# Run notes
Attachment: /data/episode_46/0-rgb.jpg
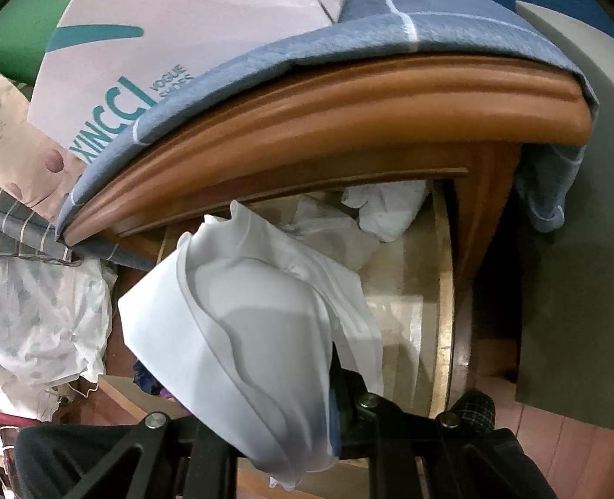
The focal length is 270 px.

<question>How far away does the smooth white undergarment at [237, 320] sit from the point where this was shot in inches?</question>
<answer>3.1</answer>
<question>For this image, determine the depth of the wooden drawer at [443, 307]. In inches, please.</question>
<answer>6.9</answer>
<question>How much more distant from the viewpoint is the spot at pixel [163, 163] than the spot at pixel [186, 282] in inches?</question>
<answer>1.7</answer>
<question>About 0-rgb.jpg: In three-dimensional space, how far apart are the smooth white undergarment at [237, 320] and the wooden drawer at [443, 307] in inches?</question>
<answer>6.1</answer>
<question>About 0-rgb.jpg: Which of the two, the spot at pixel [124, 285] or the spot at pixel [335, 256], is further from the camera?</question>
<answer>spot at pixel [124, 285]</answer>
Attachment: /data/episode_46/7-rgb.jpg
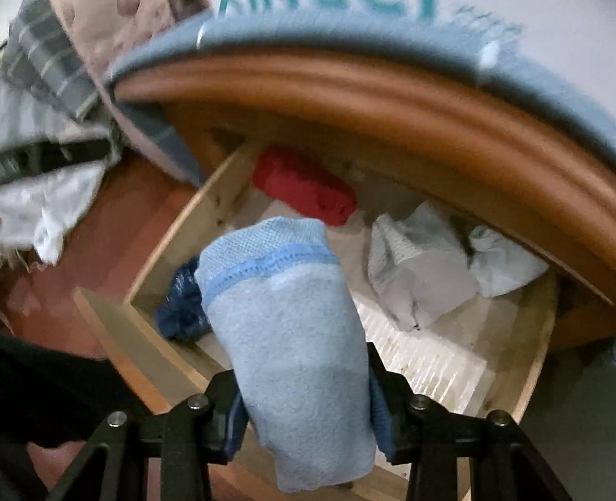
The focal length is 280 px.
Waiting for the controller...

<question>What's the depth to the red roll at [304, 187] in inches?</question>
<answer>11.0</answer>
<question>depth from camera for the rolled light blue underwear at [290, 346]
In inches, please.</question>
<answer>3.1</answer>
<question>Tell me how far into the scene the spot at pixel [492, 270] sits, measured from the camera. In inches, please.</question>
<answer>8.7</answer>
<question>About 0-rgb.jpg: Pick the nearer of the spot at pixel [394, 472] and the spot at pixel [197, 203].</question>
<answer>spot at pixel [394, 472]</answer>
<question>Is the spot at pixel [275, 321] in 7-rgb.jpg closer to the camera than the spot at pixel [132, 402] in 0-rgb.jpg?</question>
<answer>Yes</answer>
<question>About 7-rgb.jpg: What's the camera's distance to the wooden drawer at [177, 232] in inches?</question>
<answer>11.0</answer>
